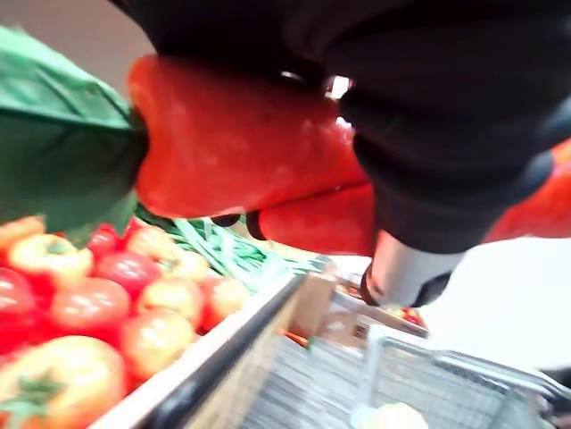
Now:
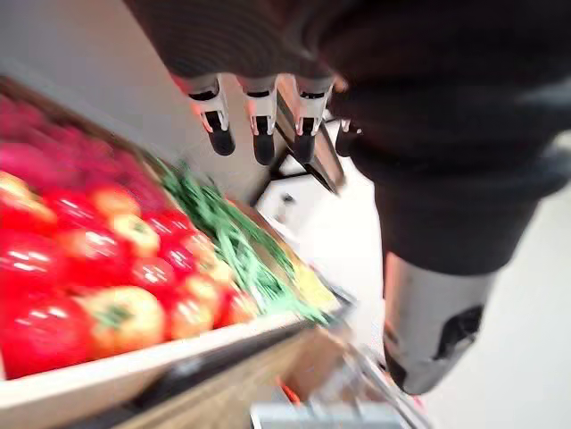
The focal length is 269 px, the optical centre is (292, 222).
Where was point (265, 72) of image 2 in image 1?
moved
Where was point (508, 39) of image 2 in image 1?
on the gripper
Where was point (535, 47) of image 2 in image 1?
on the gripper
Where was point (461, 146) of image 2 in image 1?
on the gripper
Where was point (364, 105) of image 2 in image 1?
on the gripper
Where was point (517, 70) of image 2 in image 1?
on the gripper
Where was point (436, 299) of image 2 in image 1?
moved
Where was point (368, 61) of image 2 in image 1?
on the gripper
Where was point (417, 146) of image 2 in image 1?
on the gripper
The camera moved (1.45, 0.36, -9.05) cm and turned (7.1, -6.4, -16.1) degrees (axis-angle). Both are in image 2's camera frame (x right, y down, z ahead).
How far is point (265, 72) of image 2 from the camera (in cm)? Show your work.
Same point in image 1: it moved, so can't triangulate
Estimated depth ≈ 8.4 cm
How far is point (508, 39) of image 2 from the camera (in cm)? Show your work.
Same point in image 1: it moves with the camera, so can't triangulate
Estimated depth ≈ 4.1 cm
